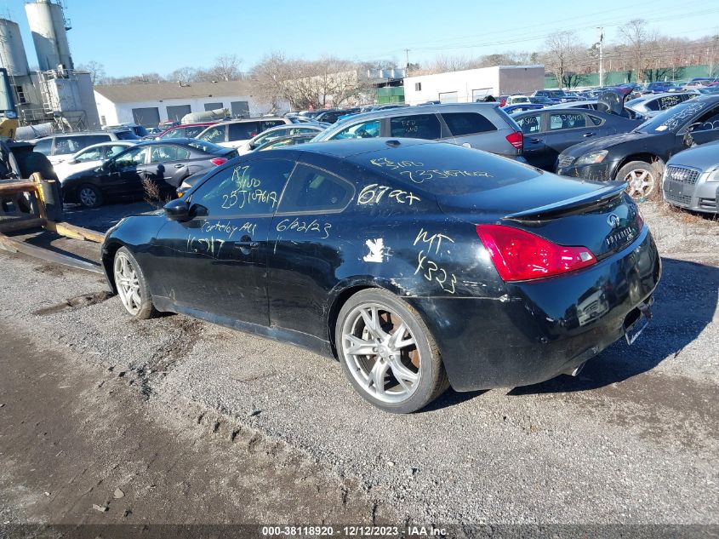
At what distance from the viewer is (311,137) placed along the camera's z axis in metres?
15.1

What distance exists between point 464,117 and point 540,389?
23.1 feet

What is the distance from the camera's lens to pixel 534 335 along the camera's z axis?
307 centimetres

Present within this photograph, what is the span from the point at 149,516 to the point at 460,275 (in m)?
2.00

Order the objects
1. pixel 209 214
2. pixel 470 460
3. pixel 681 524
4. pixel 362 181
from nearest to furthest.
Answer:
pixel 681 524 < pixel 470 460 < pixel 362 181 < pixel 209 214

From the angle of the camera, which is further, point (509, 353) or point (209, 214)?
point (209, 214)

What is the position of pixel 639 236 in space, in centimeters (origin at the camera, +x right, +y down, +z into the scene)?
(174, -21, 368)

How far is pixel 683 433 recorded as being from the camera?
124 inches

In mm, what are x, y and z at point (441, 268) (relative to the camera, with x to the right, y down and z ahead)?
(447, -5, 3246)

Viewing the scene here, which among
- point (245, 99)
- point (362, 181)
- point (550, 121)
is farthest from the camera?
point (245, 99)

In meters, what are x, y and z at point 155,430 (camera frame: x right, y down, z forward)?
(-1.30, 1.02, 3.76)

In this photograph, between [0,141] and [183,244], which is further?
[0,141]

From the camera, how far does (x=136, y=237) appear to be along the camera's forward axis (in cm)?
548

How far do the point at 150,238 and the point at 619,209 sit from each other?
3.85 metres

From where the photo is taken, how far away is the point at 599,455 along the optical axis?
305 cm

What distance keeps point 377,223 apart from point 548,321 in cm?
115

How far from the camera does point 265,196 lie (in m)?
4.41

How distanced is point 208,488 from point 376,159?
229 centimetres

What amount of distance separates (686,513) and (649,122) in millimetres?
9258

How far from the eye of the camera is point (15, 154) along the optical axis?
12.4 meters

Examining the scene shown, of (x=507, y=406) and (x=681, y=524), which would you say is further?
(x=507, y=406)

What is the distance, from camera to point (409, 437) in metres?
3.40

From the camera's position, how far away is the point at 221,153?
14.1 m
